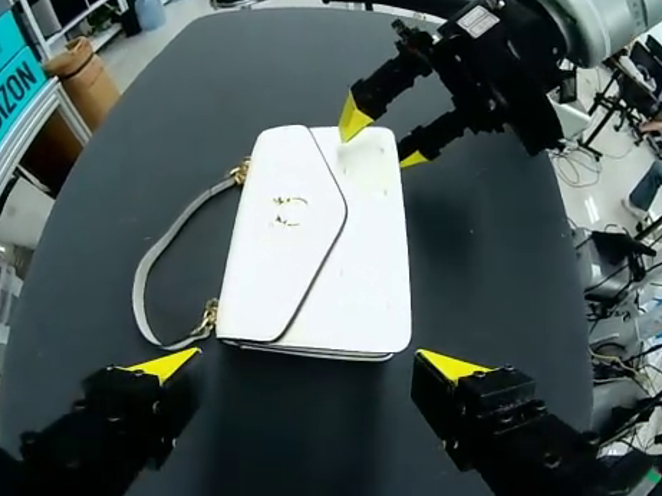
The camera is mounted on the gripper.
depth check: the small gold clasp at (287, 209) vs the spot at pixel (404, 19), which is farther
As for the small gold clasp at (287, 209) and the spot at pixel (404, 19), the farther away is the spot at pixel (404, 19).
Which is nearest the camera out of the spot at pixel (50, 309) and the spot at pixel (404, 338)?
Comparing how far the spot at pixel (50, 309) and the spot at pixel (404, 338) are from the camera, the nearer is the spot at pixel (404, 338).
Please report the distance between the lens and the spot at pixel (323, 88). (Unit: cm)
The estimated depth of the spot at pixel (323, 88) from the camera is 37.9 cm.
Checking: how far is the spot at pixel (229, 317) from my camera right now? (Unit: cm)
Seen from the camera, the spot at pixel (229, 317) lies at a depth of 19.3 cm.
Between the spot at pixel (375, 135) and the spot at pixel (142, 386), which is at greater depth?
In terms of distance to the camera, between the spot at pixel (375, 135) and the spot at pixel (142, 386) the larger belongs to the spot at pixel (375, 135).
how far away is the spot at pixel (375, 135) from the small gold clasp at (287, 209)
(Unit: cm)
distance from the small gold clasp at (287, 209) to the spot at pixel (375, 135) is roughly 11.2 cm
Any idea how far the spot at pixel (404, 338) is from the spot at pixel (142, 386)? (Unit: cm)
The distance separating the spot at pixel (404, 338) and the spot at pixel (142, 386) is roughly 15.5 cm.
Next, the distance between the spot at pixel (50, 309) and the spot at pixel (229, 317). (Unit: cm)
As the crow flies, the spot at pixel (50, 309) to the spot at pixel (229, 317) is 24.9 cm.
